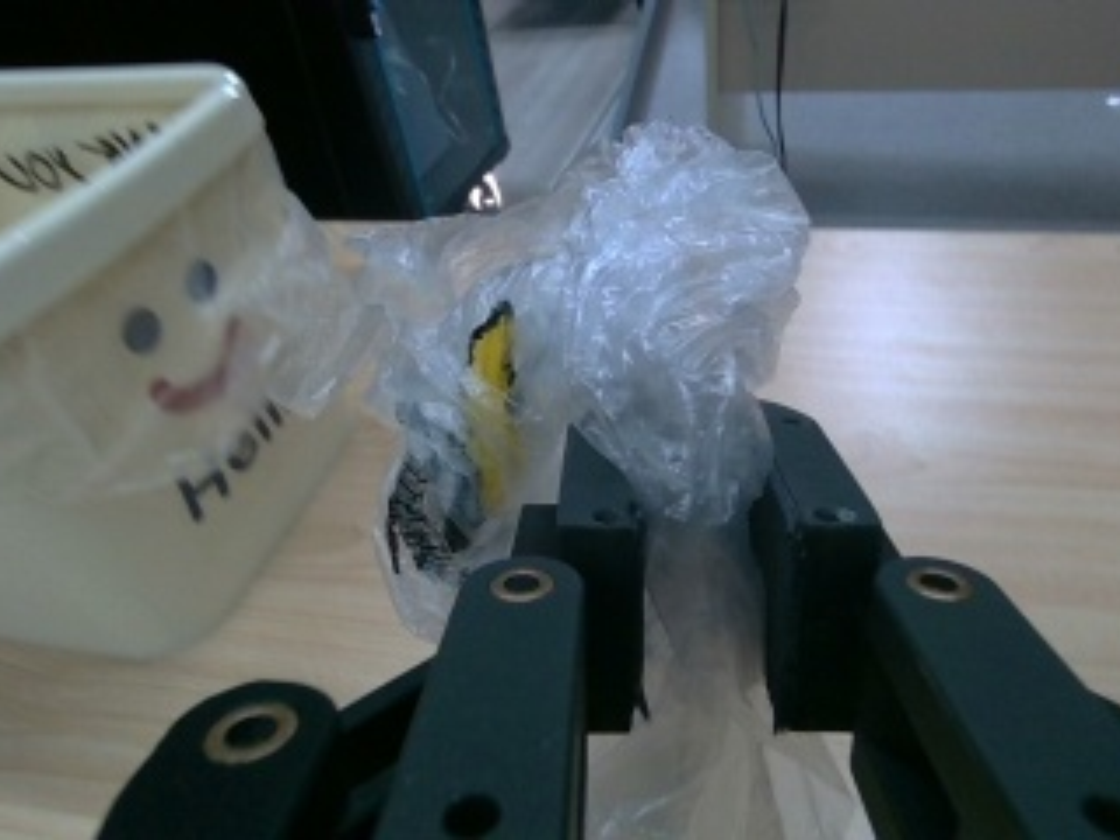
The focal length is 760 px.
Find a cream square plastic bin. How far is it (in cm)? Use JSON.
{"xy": [103, 474], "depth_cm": 21.7}
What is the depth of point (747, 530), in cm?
8.7
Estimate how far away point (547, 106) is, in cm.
249.5
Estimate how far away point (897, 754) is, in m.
0.072
